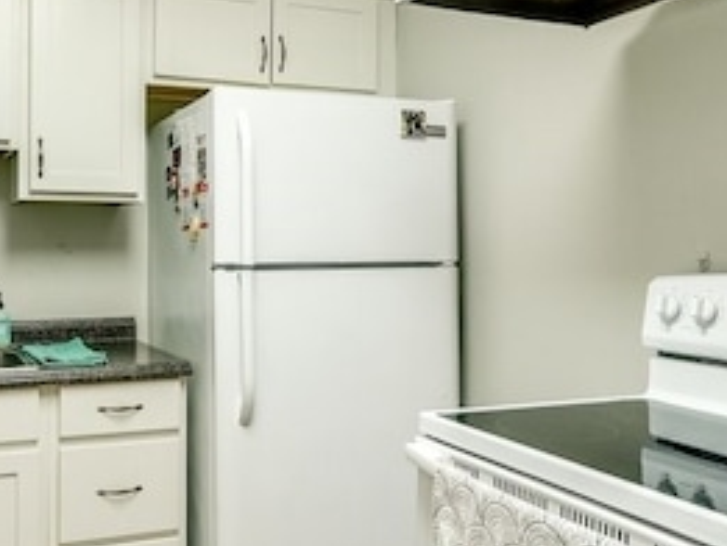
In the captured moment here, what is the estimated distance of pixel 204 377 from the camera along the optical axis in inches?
92.3

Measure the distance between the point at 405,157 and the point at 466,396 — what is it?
0.82 metres

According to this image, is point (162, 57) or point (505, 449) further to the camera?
point (162, 57)

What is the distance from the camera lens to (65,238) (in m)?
2.78

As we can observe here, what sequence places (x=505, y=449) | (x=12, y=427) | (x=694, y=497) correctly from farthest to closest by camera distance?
(x=12, y=427) → (x=505, y=449) → (x=694, y=497)

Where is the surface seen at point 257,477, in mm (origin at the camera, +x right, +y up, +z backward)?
(-309, -573, -2298)

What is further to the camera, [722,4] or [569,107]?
[569,107]

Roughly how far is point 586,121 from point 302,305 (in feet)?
2.97

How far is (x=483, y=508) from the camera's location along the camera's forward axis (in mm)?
1277

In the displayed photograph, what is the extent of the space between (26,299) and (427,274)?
1.37 metres

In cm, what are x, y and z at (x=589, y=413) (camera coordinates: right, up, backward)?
(42, -27, -167)

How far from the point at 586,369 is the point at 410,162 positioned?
76cm

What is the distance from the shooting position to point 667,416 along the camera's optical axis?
1.63m

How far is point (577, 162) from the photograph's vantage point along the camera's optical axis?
7.46 ft

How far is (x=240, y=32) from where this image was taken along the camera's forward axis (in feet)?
9.07

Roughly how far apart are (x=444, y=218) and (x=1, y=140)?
1387 millimetres

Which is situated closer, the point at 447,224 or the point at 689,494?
the point at 689,494

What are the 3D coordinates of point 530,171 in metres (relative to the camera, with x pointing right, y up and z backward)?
(0.46, 0.30, -2.43)

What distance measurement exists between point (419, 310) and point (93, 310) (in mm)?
1169

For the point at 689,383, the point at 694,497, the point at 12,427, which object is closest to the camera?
the point at 694,497

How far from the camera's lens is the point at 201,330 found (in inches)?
93.6

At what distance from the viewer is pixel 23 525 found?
2156 millimetres

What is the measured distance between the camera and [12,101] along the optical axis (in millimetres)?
2402
